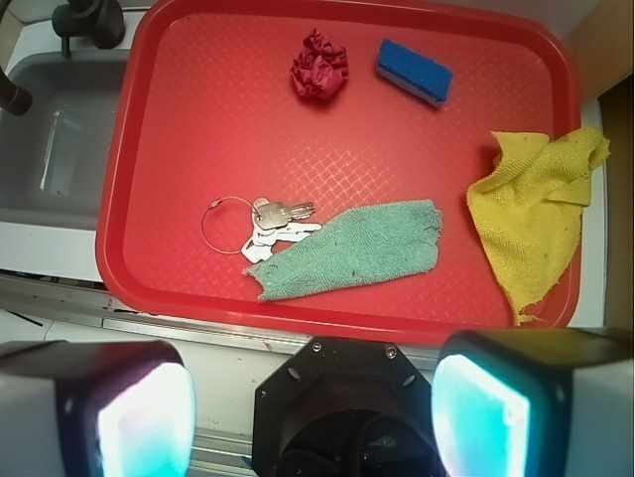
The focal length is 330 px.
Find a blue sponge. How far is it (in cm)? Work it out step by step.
Location: (415, 73)
Edge pixels: (379, 52), (448, 92)
Apparent size = sqrt((448 - 379)^2 + (92 - 52)^2) = 80 px
Physical size ≈ 7.6 cm
Depth = focal length * physical size / apparent size = 330 * 7.6 / 80 = 31.4 cm
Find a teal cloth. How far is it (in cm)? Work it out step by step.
Location: (357, 248)
Edge pixels: (256, 264), (441, 232)
Apparent size = sqrt((441 - 256)^2 + (264 - 232)^2) = 188 px
Physical size ≈ 17.5 cm
Depth = focal length * physical size / apparent size = 330 * 17.5 / 188 = 30.7 cm
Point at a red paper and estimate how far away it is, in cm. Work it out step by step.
Location: (319, 67)
Edge pixels: (305, 98), (333, 43)
Apparent size = sqrt((333 - 305)^2 + (98 - 43)^2) = 62 px
Physical size ≈ 5.7 cm
Depth = focal length * physical size / apparent size = 330 * 5.7 / 62 = 30.3 cm
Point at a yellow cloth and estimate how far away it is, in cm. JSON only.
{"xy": [537, 214], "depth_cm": 29.1}
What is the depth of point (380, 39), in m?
0.321
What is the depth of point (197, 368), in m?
0.313
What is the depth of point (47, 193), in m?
0.340
